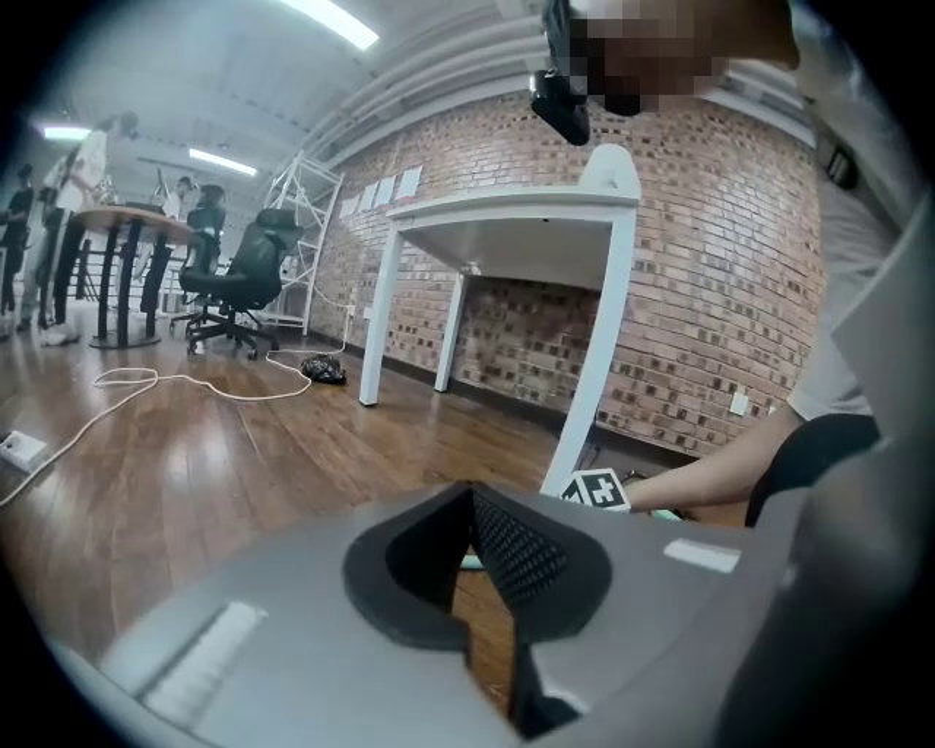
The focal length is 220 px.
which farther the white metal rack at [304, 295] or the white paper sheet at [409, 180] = white metal rack
